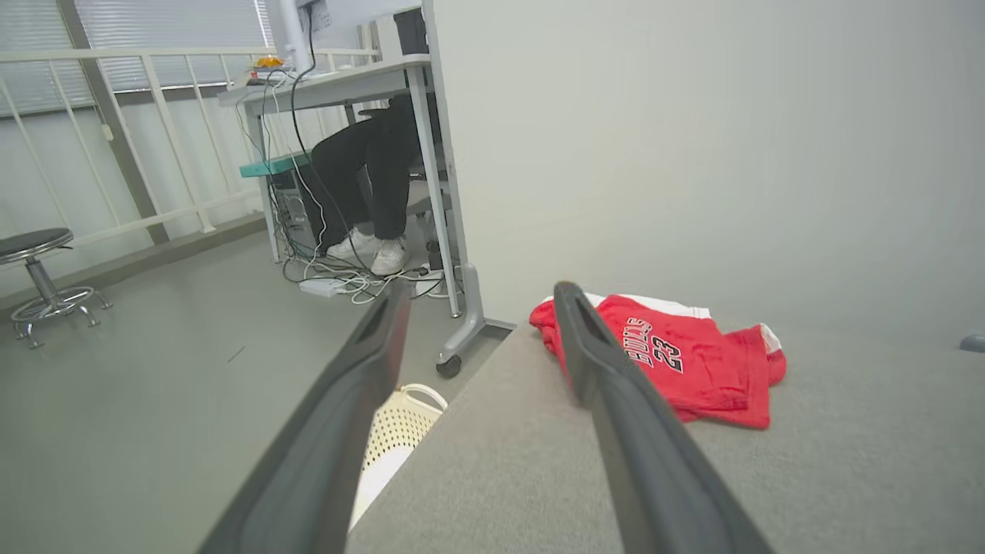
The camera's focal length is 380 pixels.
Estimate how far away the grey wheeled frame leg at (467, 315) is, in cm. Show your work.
Physical span: about 28.0 cm
Edge pixels: (451, 377), (477, 278)
Span in pixels = sqrt((477 - 451)^2 + (377 - 278)^2) = 102 px
Distance from the camera = focal length * physical span / span in pixels = 380 * 28.0 / 102 = 104.3 cm
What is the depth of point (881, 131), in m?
0.52
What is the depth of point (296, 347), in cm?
131.2
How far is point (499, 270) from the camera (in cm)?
99.9
